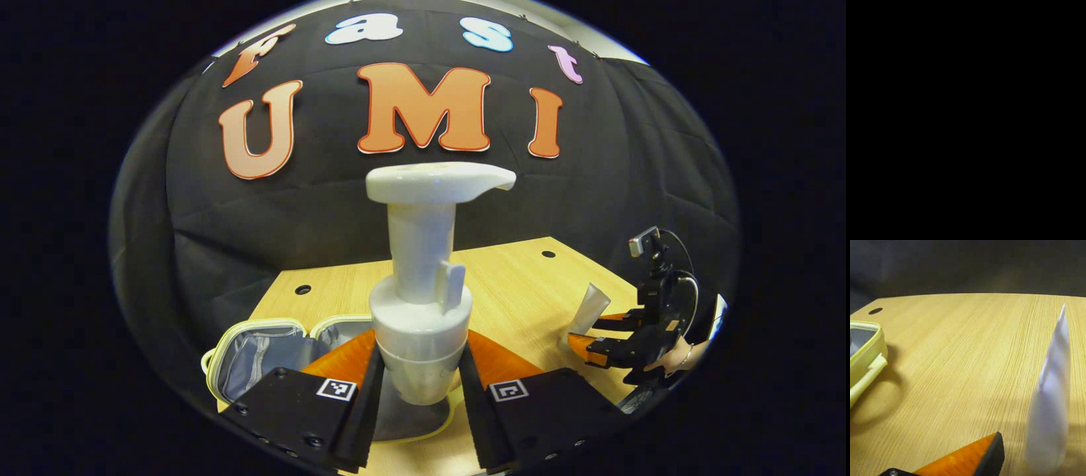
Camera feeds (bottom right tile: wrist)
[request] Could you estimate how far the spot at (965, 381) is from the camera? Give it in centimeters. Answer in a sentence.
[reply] The depth of the spot at (965, 381) is 30.0 centimeters.
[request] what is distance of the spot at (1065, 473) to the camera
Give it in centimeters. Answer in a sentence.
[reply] The spot at (1065, 473) is at a depth of 15.4 centimeters.
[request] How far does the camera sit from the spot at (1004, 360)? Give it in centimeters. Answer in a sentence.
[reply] Looking through the camera, the spot at (1004, 360) is about 32.5 centimeters away.
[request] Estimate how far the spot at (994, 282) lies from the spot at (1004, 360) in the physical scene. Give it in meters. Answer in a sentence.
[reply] The straight-line distance between the spot at (1004, 360) and the spot at (994, 282) is 0.342 meters.
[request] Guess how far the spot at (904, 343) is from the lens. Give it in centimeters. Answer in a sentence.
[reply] In camera coordinates, the spot at (904, 343) has a depth of 41.7 centimeters.
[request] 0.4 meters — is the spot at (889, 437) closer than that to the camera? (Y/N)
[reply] Y
